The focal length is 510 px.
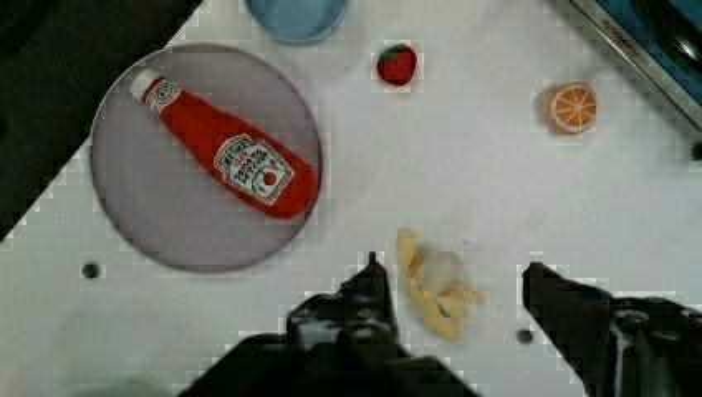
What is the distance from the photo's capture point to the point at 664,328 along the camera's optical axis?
4.59 inches

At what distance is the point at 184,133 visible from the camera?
21.25 inches

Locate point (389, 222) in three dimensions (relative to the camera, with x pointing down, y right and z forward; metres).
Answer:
(0.034, 0.034, 0.582)

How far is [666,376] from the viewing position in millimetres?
99

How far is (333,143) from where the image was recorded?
0.587m

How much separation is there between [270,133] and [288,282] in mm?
170

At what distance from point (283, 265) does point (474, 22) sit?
1.162 feet

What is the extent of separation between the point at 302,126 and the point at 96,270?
0.284 meters

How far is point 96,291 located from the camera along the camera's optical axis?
57.7cm

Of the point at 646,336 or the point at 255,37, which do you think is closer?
the point at 646,336

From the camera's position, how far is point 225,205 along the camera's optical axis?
572 mm

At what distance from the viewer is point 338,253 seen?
1.896 feet

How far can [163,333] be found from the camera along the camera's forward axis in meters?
0.577

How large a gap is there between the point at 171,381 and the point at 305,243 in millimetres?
216

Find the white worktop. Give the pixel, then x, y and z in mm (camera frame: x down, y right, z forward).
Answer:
(464, 182), at (-12, 118, 582)

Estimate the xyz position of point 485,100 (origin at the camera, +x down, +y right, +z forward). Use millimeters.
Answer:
(-106, 143, 586)

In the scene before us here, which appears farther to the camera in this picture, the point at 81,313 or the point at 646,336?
the point at 81,313
